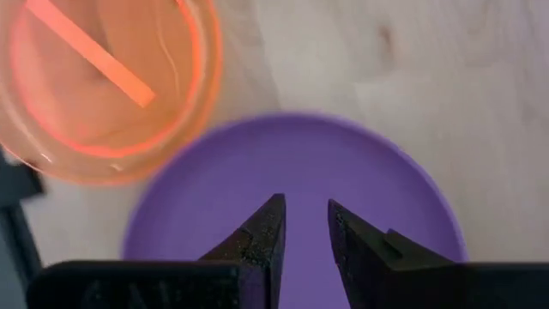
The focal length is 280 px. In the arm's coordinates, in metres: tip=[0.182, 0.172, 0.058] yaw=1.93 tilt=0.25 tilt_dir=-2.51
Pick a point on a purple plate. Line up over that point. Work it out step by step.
Purple plate: pixel (344, 179)
Going straight down, the gripper lands at: (300, 174)
Error right in the image ≈ 0.026 m
Error up in the image ≈ -0.004 m
Image right, in the arm's axes = (cos(yaw), sin(yaw)) = (cos(1.93), sin(1.93)) = (-0.352, 0.936)
Image up, in the arm's axes = (-sin(yaw), cos(yaw)) = (-0.936, -0.352)
Move = error right · image right + error up · image up = 0.026 · (-0.352, 0.936) + (-0.004) · (-0.936, -0.352) = (-0.005, 0.026) m
Goal = tip + move = (0.182, 0.172) + (-0.005, 0.026) = (0.177, 0.198) m
Length of the move = √((-0.005)² + 0.026²) = 0.026 m
Lined up to begin with (within 0.02 m)? 0.026 ≥ 0.02, so no
